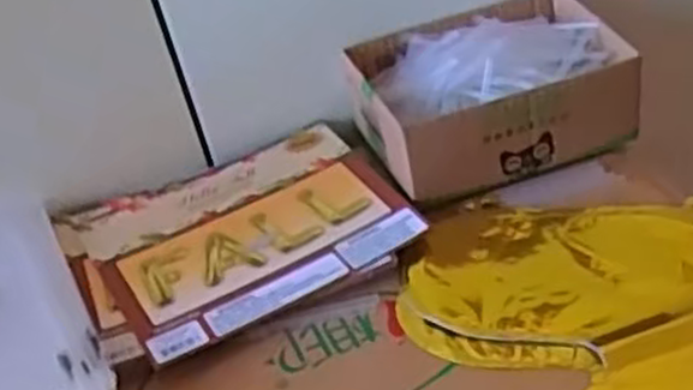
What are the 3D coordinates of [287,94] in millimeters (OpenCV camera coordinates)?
(-44, -78, 761)

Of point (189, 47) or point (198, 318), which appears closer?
point (198, 318)

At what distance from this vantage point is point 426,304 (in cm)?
57.9

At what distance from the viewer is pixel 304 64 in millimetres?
760

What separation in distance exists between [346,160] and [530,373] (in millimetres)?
240

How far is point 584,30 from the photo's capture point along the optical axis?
68.5 centimetres

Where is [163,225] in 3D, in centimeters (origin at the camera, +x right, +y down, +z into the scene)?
(-12.4, 2.2, 67.1)

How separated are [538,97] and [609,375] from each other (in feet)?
0.689

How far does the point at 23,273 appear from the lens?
641 mm

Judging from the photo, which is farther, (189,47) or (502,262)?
(189,47)

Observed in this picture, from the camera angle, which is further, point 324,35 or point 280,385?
point 324,35

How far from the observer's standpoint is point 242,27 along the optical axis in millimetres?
719

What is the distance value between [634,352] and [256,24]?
14.89 inches

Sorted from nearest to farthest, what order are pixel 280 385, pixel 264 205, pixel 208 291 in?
1. pixel 280 385
2. pixel 208 291
3. pixel 264 205

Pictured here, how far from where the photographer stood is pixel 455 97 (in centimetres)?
65.4

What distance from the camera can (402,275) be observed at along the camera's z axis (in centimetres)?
60.4

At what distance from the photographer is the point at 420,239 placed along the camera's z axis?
2.022ft

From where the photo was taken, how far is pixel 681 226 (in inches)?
23.38

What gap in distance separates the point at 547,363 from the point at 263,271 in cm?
19.8

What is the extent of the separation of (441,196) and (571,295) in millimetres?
126

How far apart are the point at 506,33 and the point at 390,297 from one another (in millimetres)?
219

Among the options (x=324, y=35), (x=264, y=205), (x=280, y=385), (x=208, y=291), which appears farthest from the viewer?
(x=324, y=35)

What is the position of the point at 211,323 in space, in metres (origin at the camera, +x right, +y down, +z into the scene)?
(-0.080, 0.079, 0.580)
